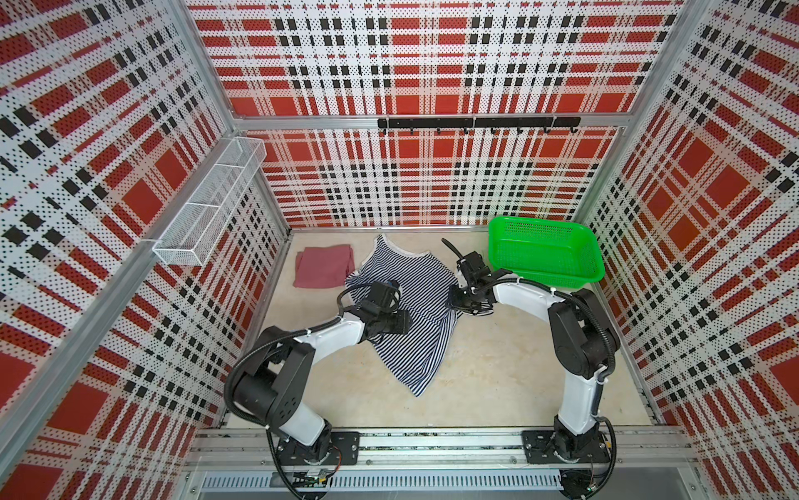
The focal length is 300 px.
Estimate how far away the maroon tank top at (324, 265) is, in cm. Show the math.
Opposite edges: (295, 265), (354, 265)
Real size ≈ 21.1 cm
Apparent size = 354 − 295 = 59 px
Distance from the camera = focal length × real size ÷ apparent size = 300 × 21.1 ÷ 59 = 107.3 cm
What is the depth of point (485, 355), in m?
0.905
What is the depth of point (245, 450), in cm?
76.7
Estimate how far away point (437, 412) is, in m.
0.810
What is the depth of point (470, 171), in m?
1.091
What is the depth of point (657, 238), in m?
0.845
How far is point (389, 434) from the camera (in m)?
0.781
